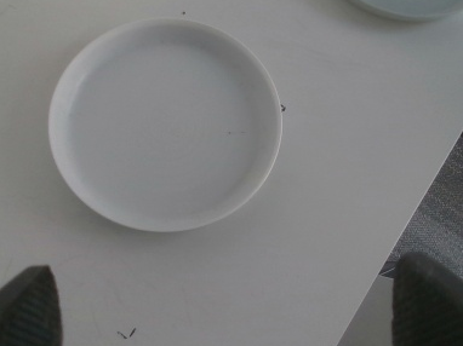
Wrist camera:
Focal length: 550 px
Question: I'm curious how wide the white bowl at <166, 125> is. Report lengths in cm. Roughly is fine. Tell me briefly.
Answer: The real-world width of the white bowl at <166, 125> is close to 18 centimeters.

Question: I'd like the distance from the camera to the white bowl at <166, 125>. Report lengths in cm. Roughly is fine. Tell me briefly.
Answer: The z-distance from the camera to the white bowl at <166, 125> is 43 centimeters.

